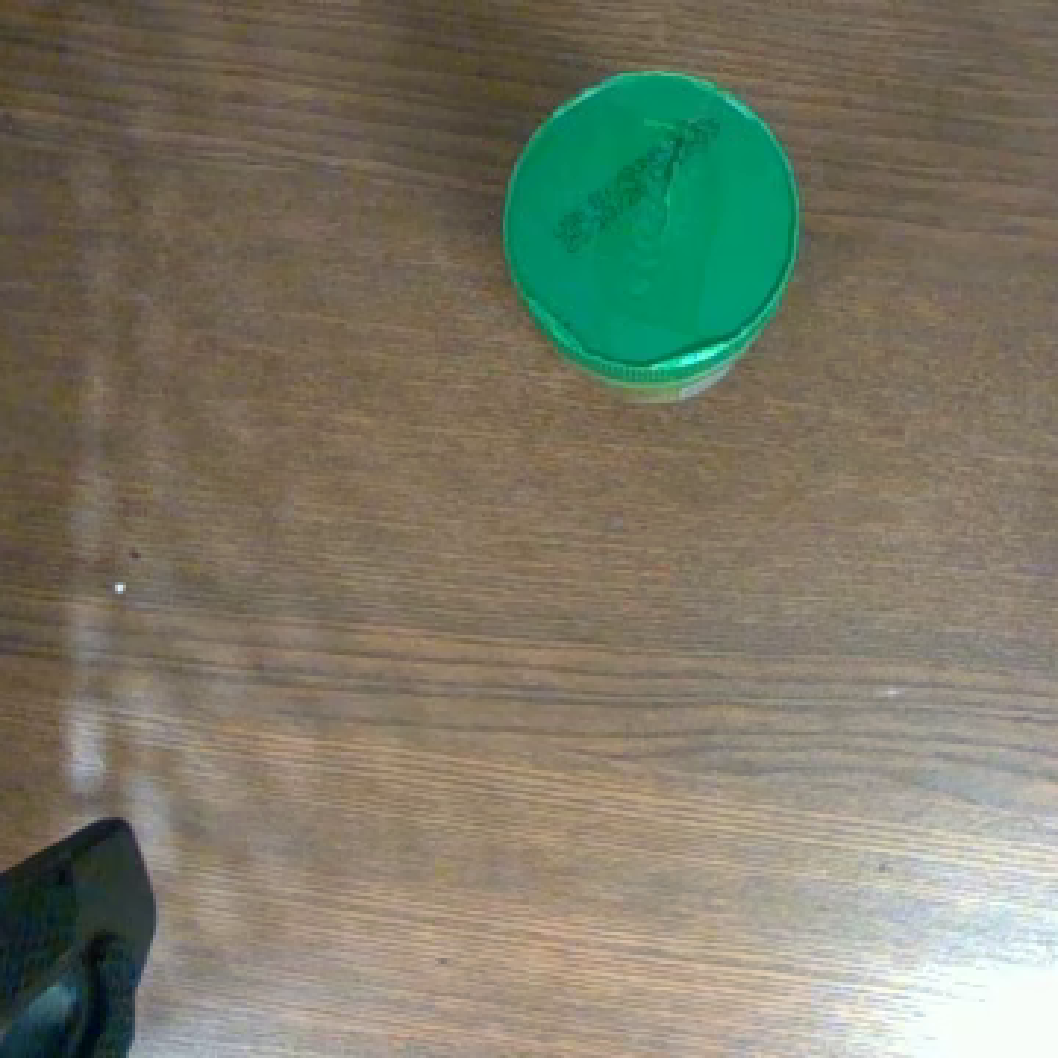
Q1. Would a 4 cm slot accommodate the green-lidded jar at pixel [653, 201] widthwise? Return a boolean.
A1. False

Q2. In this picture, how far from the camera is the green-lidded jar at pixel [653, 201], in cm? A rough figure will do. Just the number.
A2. 21

